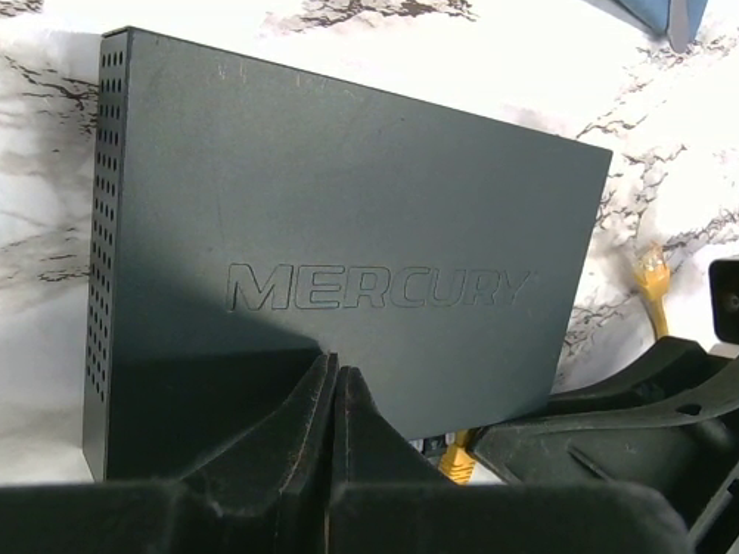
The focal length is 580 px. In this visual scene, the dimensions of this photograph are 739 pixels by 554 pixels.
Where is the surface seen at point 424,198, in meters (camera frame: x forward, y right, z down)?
(0.155, 0.014, -0.021)

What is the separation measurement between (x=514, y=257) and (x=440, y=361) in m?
0.041

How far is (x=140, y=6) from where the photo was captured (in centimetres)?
12.8

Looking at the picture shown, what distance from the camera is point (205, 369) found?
0.130 m

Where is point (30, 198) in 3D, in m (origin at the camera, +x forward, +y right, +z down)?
(0.124, -0.073, -0.017)

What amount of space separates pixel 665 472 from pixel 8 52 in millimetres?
235

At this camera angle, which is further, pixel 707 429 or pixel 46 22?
pixel 707 429

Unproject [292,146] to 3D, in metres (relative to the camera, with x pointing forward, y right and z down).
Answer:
(0.129, -0.017, -0.029)

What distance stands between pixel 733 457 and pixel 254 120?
0.200 metres

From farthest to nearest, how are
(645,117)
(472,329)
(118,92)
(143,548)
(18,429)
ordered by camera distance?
(645,117)
(472,329)
(18,429)
(118,92)
(143,548)

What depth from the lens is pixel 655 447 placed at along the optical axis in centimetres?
20.6

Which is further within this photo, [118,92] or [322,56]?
[322,56]

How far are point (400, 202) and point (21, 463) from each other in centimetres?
11.3

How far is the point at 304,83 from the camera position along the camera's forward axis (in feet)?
0.415

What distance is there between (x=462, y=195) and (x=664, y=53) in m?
0.147

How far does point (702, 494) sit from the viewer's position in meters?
0.203

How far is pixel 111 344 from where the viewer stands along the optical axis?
0.117 metres

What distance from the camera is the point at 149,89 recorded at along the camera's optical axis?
10.9 centimetres

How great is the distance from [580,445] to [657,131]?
14.6cm

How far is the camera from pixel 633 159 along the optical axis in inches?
10.00

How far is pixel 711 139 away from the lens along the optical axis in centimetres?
28.9

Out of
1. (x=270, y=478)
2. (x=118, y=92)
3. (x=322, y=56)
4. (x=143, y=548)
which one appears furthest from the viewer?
(x=322, y=56)

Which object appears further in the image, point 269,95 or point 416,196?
point 416,196
